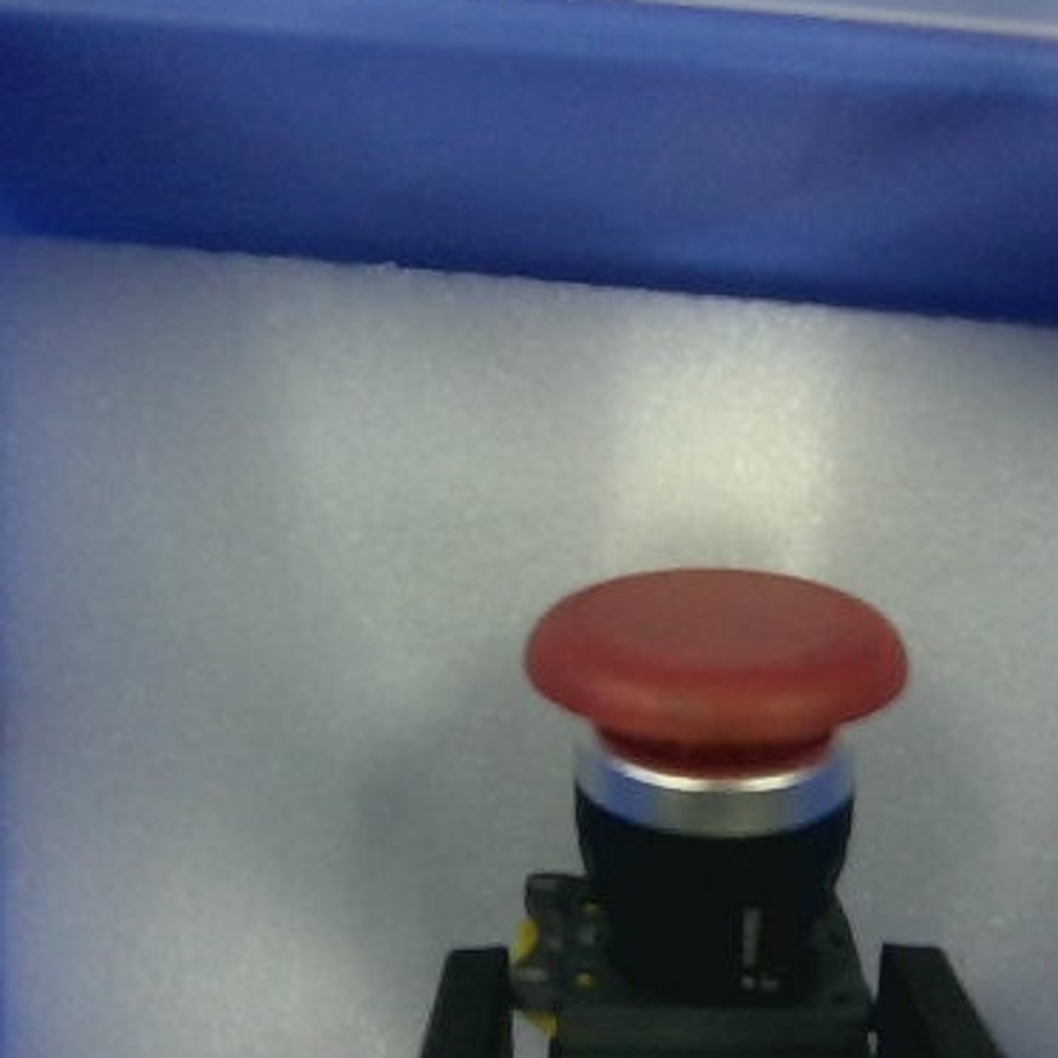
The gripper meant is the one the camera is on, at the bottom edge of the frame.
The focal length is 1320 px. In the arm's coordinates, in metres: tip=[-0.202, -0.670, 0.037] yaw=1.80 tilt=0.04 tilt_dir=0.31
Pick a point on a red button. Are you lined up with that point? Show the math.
Red button: pixel (707, 670)
Spot straight below the gripper: (692, 1025)
Offset right in the image ≈ 0.001 m
Offset up in the image ≈ 0.051 m
Image right, in the arm's axes = (cos(yaw), sin(yaw)) = (cos(1.80), sin(1.80)) = (-0.227, 0.974)
Image up, in the arm's axes = (-sin(yaw), cos(yaw)) = (-0.974, -0.227)
Move = offset right × image right + offset up × image up = 0.001 × (-0.227, 0.974) + 0.051 × (-0.974, -0.227) = (-0.050, -0.011) m
New position = tip + move = (-0.202, -0.670) + (-0.050, -0.011) = (-0.252, -0.681) m
Length of the move = √((-0.050)² + (-0.011)²) = 0.051 m
Lined up (within 0.02 m)? 0.051 ≥ 0.02, so no
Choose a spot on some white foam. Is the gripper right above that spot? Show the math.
White foam: pixel (302, 492)
Spot straight below the gripper: (692, 1025)
Offset right in the image ≈ -0.044 m
Offset up in the image ≈ 0.066 m
Image right, in the arm's axes = (cos(yaw), sin(yaw)) = (cos(1.80), sin(1.80)) = (-0.227, 0.974)
Image up, in the arm's axes = (-sin(yaw), cos(yaw)) = (-0.974, -0.227)
Move = offset right × image right + offset up × image up = -0.044 × (-0.227, 0.974) + 0.066 × (-0.974, -0.227) = (-0.054, -0.058) m
New position = tip + move = (-0.202, -0.670) + (-0.054, -0.058) = (-0.256, -0.728) m
Length of the move = √((-0.054)² + (-0.058)²) = 0.079 m
Lined up (within 0.02 m)? 0.079 ≥ 0.02, so no
